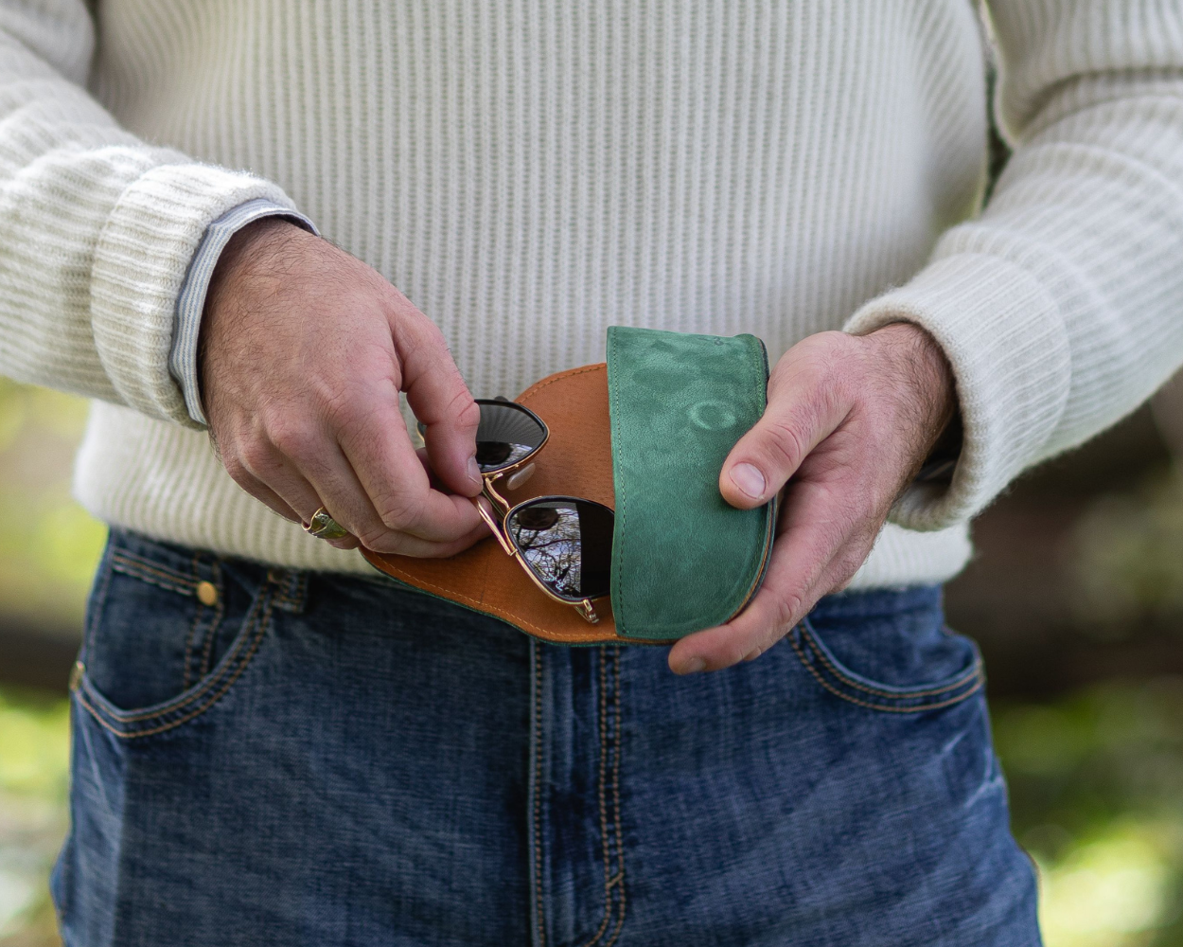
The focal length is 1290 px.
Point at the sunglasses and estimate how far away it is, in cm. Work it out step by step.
Location: (542, 521)
Edge pixels: (478, 398), (599, 618)
Size in pixels = √((599 − 478)² + (618 − 398)²) = 251 px
Real size ≈ 10.1 cm
Distance from the camera = focal length × real size ÷ size in pixels = 1290 × 10.1 ÷ 251 = 51.9 cm
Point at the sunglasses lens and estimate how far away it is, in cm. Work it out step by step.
Location: (566, 544)
Edge pixels: (524, 506), (607, 586)
Size in pixels = √((607 − 524)² + (586 − 506)²) = 115 px
Real size ≈ 4.6 cm
Distance from the camera = focal length × real size ÷ size in pixels = 1290 × 4.6 ÷ 115 = 51.6 cm
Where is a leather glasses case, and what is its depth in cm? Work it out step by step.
Location: (647, 483)
Edge pixels: (523, 629), (757, 341)
Size in pixels = √((757 − 523)² + (629 − 341)²) = 371 px
Real size ≈ 14.7 cm
Distance from the camera = focal length × real size ÷ size in pixels = 1290 × 14.7 ÷ 371 = 51.1 cm
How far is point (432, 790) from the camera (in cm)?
61.1
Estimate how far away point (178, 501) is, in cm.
62.6
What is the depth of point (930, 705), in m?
0.66
